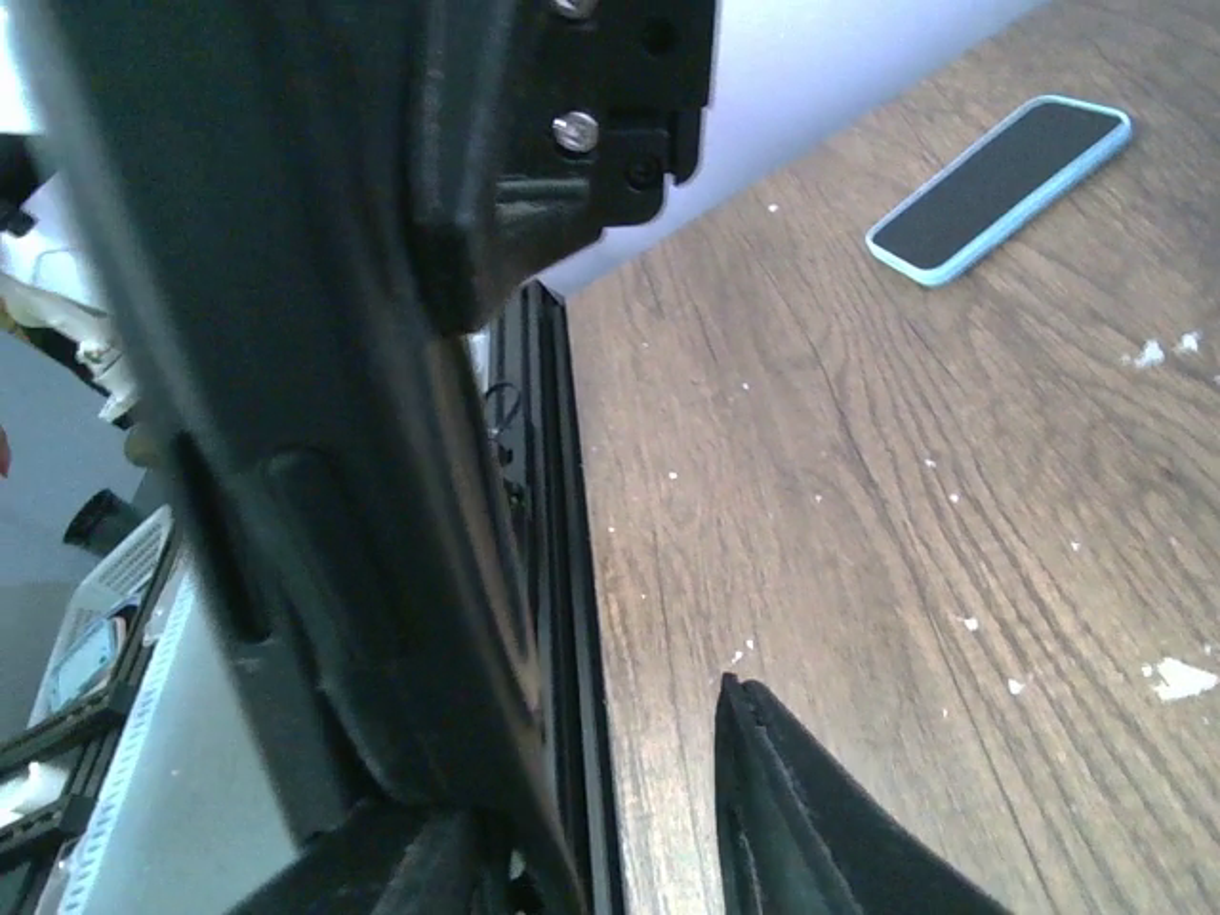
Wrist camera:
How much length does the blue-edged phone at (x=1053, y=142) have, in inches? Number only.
6.2

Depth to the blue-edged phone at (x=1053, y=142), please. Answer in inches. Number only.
18.2

